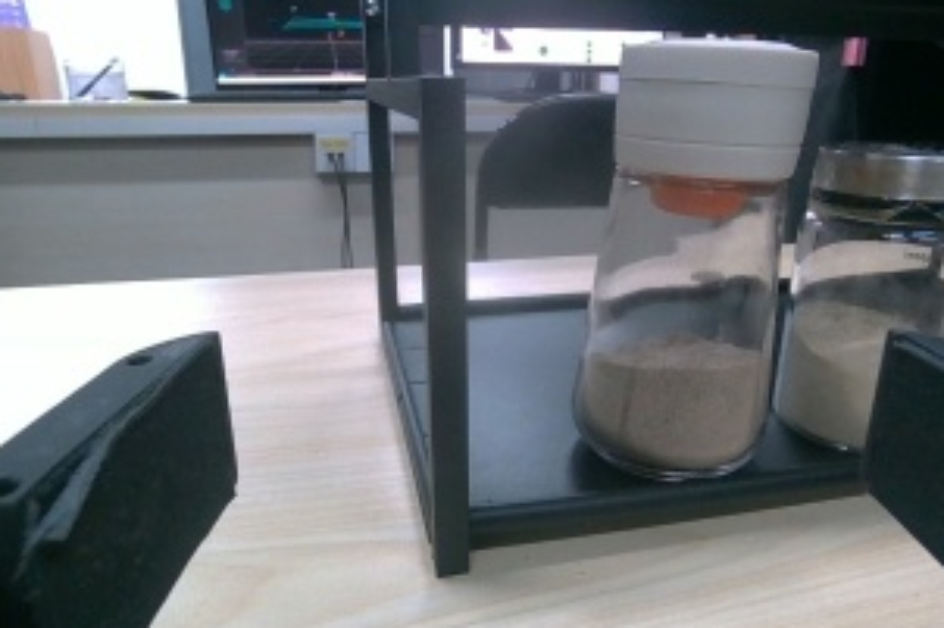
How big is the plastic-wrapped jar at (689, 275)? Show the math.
Real span ≈ 14.7 cm
Opposite edges: (661, 477), (722, 41)
Span in the image = √((722 - 661)² + (477 - 41)²) = 440 px
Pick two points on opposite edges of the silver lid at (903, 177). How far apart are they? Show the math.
Real span ≈ 1.8 cm
Opposite edges: (902, 197), (905, 147)
Span in the image = √((905 - 902)² + (197 - 147)²) = 50 px
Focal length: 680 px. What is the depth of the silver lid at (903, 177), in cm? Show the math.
Distance from the camera = focal length · real span / span in the image = 680 · 1.8 / 50 = 24.5 cm
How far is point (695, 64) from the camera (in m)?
0.193
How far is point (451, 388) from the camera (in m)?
0.197
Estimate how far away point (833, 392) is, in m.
0.275
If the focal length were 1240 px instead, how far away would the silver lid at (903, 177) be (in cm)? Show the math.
Distance from the camera = focal length · real span / span in the image = 1240 · 1.8 / 50 = 44.6 cm
